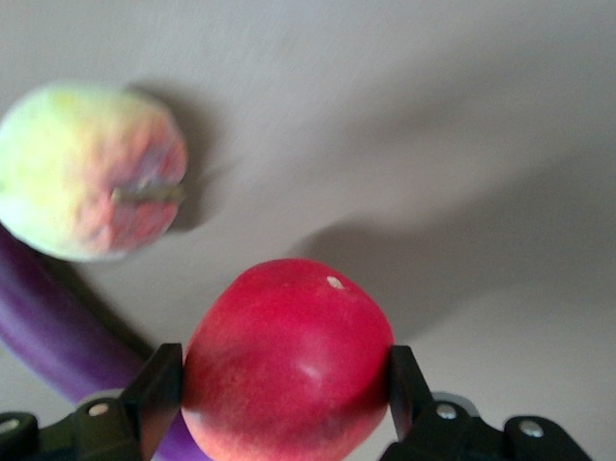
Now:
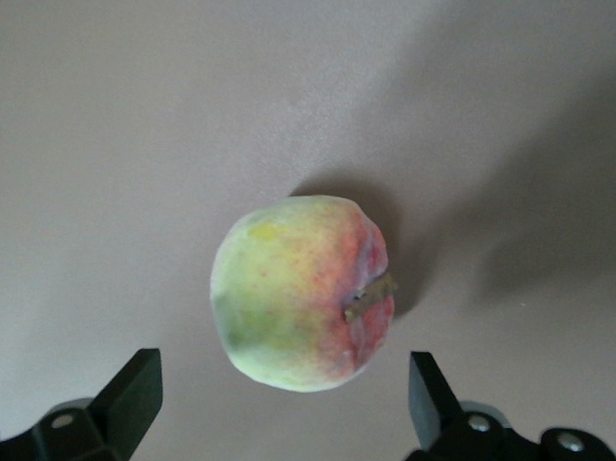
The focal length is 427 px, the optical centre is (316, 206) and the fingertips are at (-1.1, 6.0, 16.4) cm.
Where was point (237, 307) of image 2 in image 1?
[13, 158]
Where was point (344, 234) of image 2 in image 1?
[137, 128]
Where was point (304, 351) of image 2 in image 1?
[64, 215]
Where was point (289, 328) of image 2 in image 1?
[55, 190]
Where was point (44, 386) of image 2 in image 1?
out of view
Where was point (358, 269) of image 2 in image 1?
[142, 166]
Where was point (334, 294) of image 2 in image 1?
[108, 176]
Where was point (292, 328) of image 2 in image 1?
[58, 191]
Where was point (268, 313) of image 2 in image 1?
[40, 171]
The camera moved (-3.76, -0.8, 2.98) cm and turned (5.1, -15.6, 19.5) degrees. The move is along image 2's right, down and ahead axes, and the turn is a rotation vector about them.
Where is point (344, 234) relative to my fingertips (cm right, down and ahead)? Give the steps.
Same point in image 1: (137, 128)
Lens distortion: small
Without the rotation = (137, 128) rotated by (-5.1, 15.6, -19.5) degrees = (253, 211)
Shift in x = 253 − 344 = -91 px
Pixels from centre = 253 − 316 = -63 px
Depth = (focal length × move right − pixels from centre × move ahead) / shift = (427 × (-3.76) − (-63) × 2.98) / (-91) = (-1605.52 − (-187.74)) / (-91) = -1417.78 / (-91) = 15.6 cm
Right of the camera = (x − centre x) × depth / focal length = (344 − 316) × 15.6 / 427 = 1.0 cm
Down from the camera = (y − centre y) × depth / focal length = (234 − 206) × 15.6 / 427 = 1.0 cm
Offset = (right, down, depth) − fingertips = (1.0, 1.0, 15.6) − (-1.1, 6.0, 16.4) = (2.1, -5.0, -0.8) cm
If I closed now, would that point be between the fingertips? no
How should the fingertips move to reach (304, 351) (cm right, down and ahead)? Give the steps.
Same point in image 1: (64, 215)
Lens distortion: small
Without the rotation = (64, 215) rotated by (-5.1, 15.6, -19.5) degrees = (219, 307)
Shift in x = 219 − 304 = -85 px
Pixels from centre = 219 − 316 = -97 px
Depth = (focal length × move right − pixels from centre × move ahead) / shift = (427 × (-3.76) − (-97) × 2.98) / (-85) = (-1605.52 − (-289.06)) / (-85) = -1316.46 / (-85) = 15.5 cm
Right of the camera = (x − centre x) × depth / focal length = (304 − 316) × 15.5 / 427 = -0.4 cm
Down from the camera = (y − centre y) × depth / focal length = (351 − 206) × 15.5 / 427 = 5.3 cm
Offset = (right, down, depth) − fingertips = (-0.4, 5.3, 15.5) − (-1.1, 6.0, 16.4) = (0.7, -0.7, -0.9) cm
If I closed now, would that point be between the fingertips? yes
